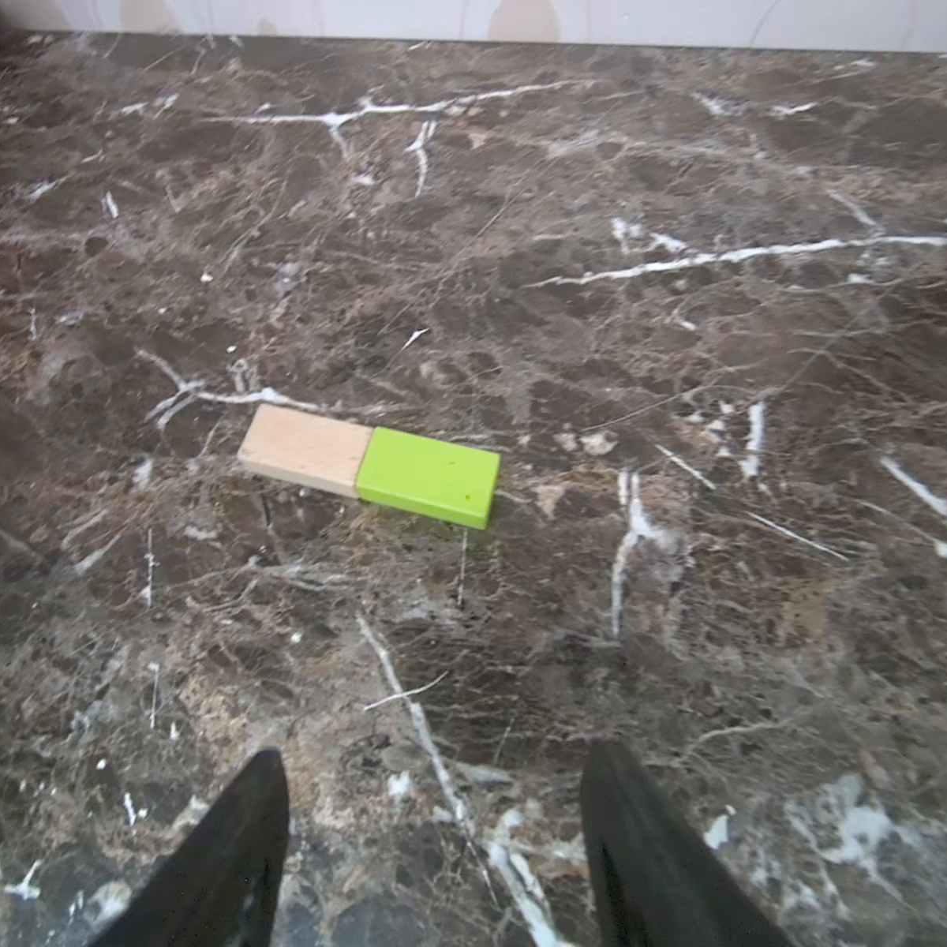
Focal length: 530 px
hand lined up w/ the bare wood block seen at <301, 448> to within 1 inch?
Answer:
No.
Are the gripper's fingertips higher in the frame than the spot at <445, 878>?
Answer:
Yes.
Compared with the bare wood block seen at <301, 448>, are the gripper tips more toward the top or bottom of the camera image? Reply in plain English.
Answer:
The gripper tips are closer to the bottom edge than the bare wood block seen at <301, 448>.
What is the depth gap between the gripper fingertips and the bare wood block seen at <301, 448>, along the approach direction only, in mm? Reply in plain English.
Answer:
To be level with the bare wood block seen at <301, 448>, the gripper must still advance 161 millimeters.
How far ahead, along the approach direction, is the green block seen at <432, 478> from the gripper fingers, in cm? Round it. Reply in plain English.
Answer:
To be level with the green block seen at <432, 478>, the gripper must still advance 14 centimeters.
